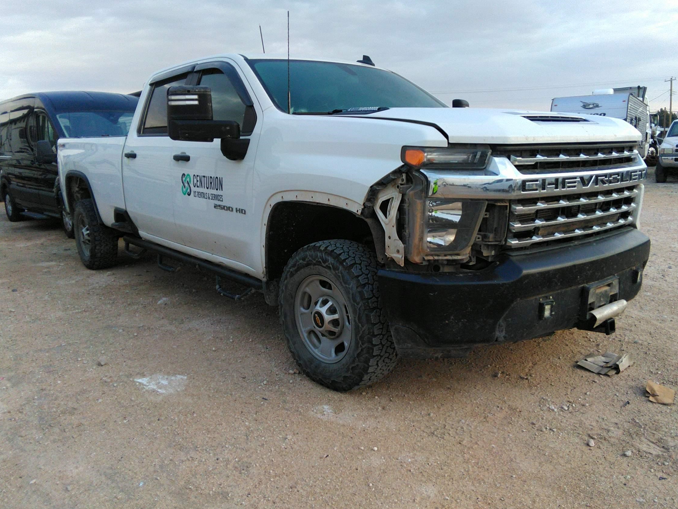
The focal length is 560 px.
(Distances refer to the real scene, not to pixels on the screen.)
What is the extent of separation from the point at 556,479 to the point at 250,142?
249 centimetres

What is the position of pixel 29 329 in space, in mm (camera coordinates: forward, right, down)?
(4501, -2451, 589)

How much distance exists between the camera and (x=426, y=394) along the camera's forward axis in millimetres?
3253

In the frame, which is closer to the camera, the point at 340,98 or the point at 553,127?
the point at 553,127

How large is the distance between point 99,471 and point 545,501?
78.1 inches

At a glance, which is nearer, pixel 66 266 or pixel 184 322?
pixel 184 322

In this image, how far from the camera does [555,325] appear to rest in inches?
112

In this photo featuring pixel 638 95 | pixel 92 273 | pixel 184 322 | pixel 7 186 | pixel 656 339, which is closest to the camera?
pixel 656 339

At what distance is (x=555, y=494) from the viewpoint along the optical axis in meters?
2.38

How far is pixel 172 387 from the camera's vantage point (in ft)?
11.3

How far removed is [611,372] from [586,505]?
4.31ft

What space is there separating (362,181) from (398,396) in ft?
4.24

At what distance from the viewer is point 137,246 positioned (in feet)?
18.5

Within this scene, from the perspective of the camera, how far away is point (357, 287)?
9.50 ft

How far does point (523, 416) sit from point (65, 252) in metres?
6.64

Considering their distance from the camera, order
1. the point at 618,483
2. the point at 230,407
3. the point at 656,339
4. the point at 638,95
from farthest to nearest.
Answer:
the point at 638,95 > the point at 656,339 > the point at 230,407 > the point at 618,483

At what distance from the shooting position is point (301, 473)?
257 centimetres

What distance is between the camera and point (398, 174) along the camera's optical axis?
262 cm

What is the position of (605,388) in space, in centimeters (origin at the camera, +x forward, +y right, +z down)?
(325, 155, 78)

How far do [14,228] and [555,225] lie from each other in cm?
995

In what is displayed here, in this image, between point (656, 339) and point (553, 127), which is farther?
point (656, 339)

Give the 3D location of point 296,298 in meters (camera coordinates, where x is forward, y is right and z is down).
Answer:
(3.35, -0.25, 0.26)

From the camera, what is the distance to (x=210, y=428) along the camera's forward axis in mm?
2949
